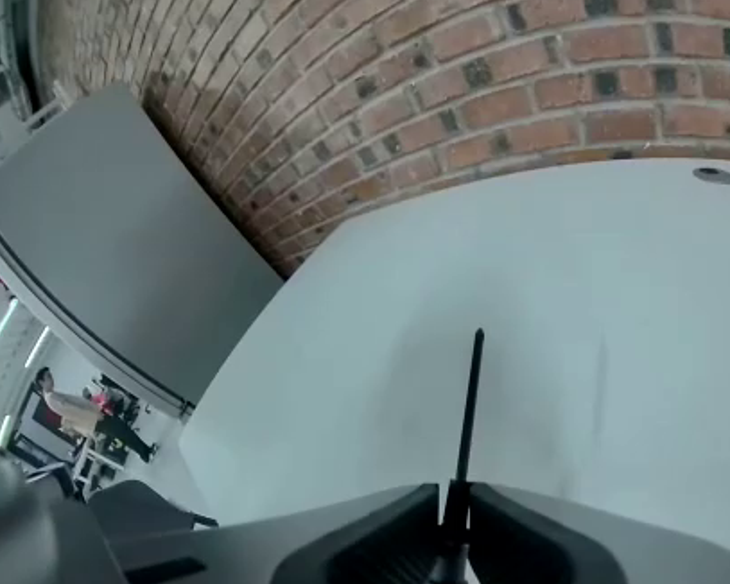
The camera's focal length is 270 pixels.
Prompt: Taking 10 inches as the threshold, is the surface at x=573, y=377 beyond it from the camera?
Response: No

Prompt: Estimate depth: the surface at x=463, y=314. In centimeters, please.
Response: About 23.8 centimeters

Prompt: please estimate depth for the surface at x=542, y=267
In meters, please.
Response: About 0.221 meters

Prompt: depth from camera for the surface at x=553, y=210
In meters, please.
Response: About 0.281 meters

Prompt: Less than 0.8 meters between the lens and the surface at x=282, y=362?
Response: Yes

